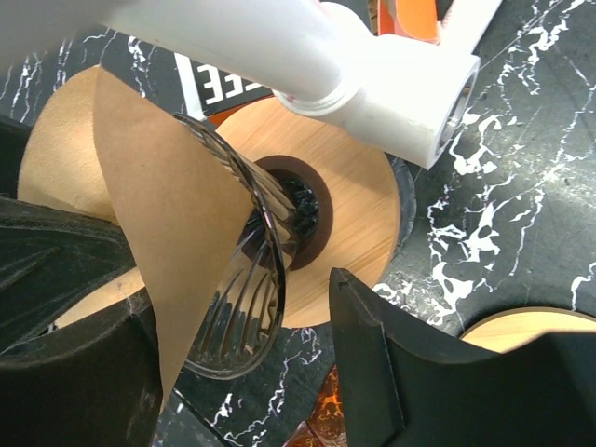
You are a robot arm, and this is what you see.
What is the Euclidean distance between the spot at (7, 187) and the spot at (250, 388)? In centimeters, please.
The vector from the spot at (7, 187) to the spot at (250, 388) has a length of 25.8 cm.

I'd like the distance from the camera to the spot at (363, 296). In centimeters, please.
From the lens, the spot at (363, 296) is about 11.0 cm away.

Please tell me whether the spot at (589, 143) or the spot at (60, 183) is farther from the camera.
Seen from the camera, of the spot at (589, 143) and the spot at (60, 183) the further one is the spot at (589, 143).

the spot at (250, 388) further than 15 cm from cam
Yes

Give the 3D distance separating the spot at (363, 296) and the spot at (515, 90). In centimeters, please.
The spot at (363, 296) and the spot at (515, 90) sit about 21.2 cm from each other.

